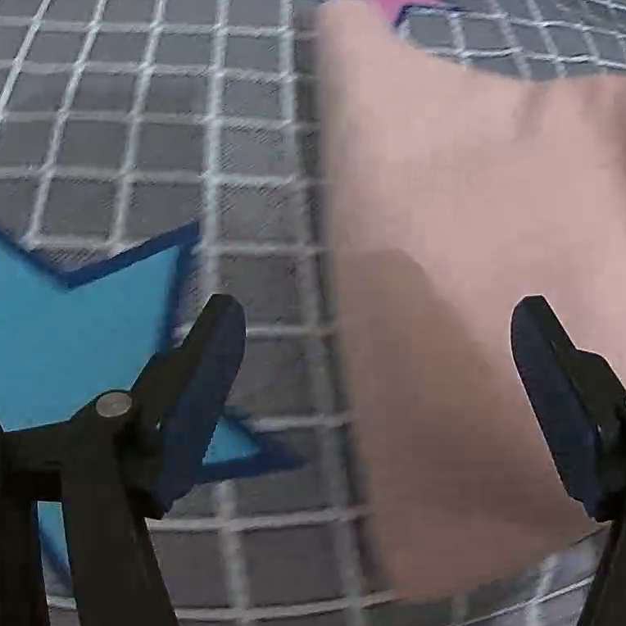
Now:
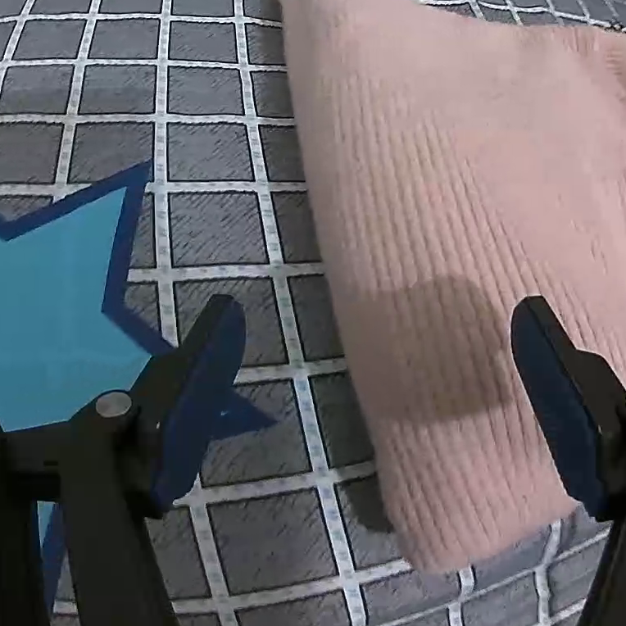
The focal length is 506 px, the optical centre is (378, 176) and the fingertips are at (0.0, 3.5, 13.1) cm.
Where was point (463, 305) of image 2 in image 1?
[477, 355]
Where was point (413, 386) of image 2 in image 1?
[421, 420]
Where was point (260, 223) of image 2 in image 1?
[304, 284]
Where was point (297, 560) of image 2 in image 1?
[311, 581]
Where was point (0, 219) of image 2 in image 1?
[60, 269]
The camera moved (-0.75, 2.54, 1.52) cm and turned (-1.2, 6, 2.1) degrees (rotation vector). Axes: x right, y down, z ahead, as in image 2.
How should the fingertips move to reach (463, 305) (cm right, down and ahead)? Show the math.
Match in image 1: (477, 355)
Lens distortion: too large to triangulate
Depth by eye ≈ 14.7 cm
Right of the camera ≈ 2.5 cm
Down from the camera ≈ 3.9 cm
From the fingertips = (right, down, depth) − fingertips = (2.5, 3.9, 14.7) − (0.0, 3.5, 13.1) = (2.5, 0.4, 1.6) cm
Would the fingertips close on that exact spot? maybe
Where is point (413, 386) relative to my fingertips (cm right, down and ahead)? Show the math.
Match in image 1: (421, 420)
Lens distortion: too large to triangulate
Depth by eye ≈ 13.8 cm
Right of the camera ≈ 1.0 cm
Down from the camera ≈ 6.1 cm
From the fingertips = (right, down, depth) − fingertips = (1.0, 6.1, 13.8) − (0.0, 3.5, 13.1) = (1.0, 2.6, 0.7) cm
Would the fingertips close on that exact spot? no
